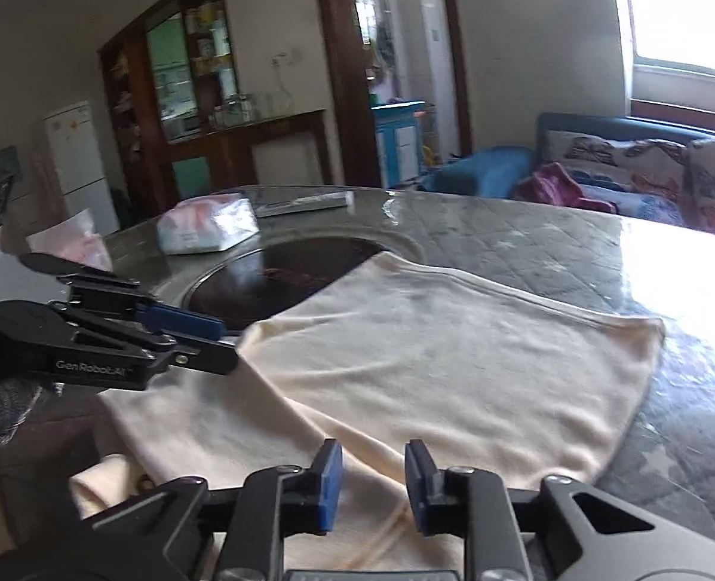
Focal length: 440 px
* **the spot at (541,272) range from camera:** 40 centimetres
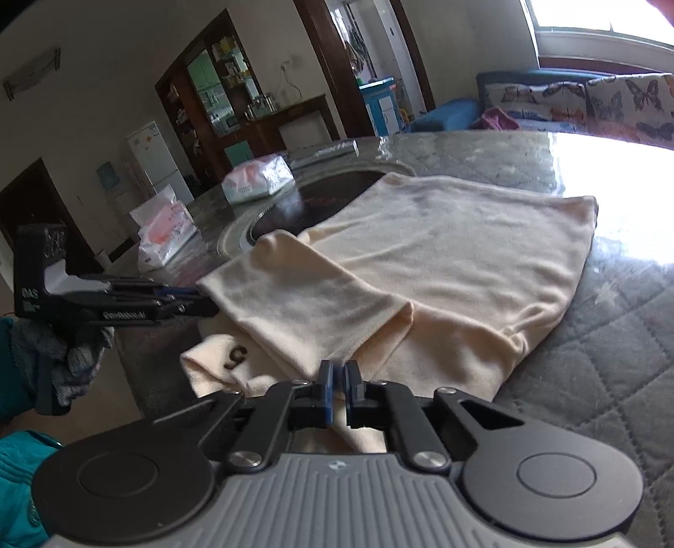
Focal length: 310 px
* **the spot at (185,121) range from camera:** 360 centimetres
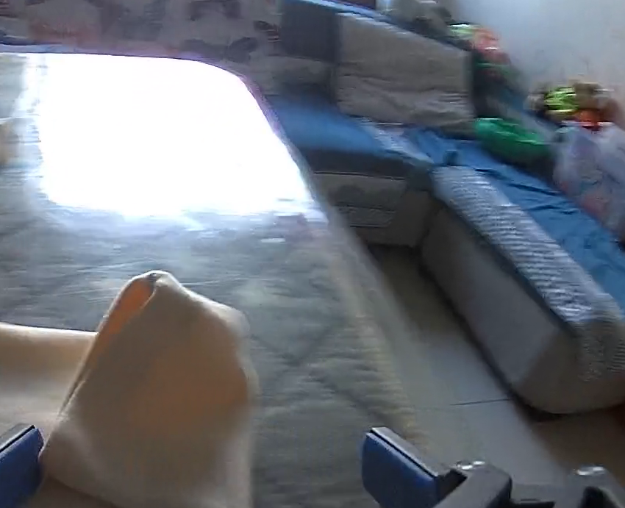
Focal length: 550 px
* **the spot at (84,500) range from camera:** 11 centimetres
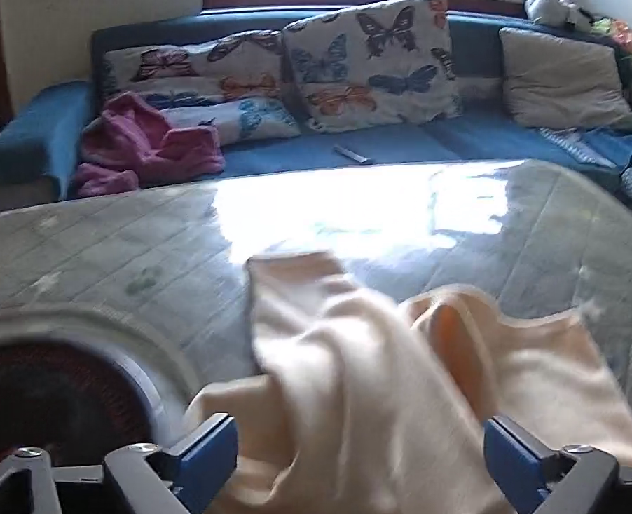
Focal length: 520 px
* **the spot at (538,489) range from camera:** 10 centimetres
